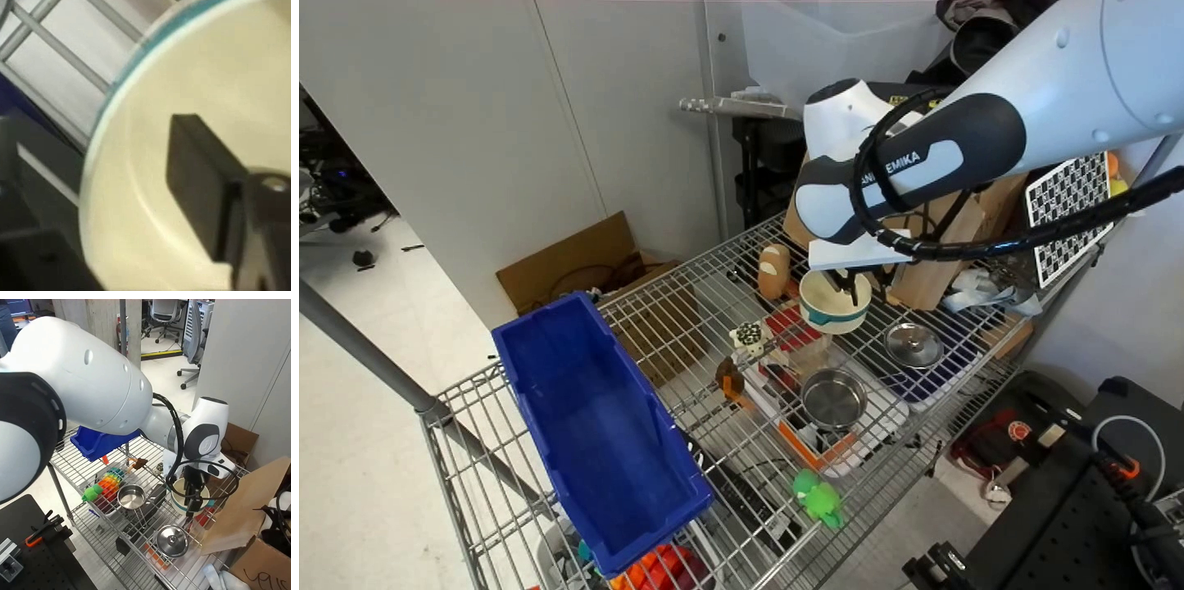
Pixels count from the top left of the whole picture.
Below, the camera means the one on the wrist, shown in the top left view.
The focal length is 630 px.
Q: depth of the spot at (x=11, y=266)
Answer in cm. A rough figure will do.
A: Maybe 9 centimetres.
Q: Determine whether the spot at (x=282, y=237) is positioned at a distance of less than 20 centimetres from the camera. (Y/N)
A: Y.
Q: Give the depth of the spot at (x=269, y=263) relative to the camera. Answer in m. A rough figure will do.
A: Looks like 0.10 metres.
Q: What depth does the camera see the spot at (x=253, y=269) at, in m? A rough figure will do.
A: It's 0.11 metres away.
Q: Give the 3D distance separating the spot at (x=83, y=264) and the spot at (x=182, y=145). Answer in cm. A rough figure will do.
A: Just about 8 centimetres.
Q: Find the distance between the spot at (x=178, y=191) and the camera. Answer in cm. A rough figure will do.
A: Its depth is about 17 centimetres.
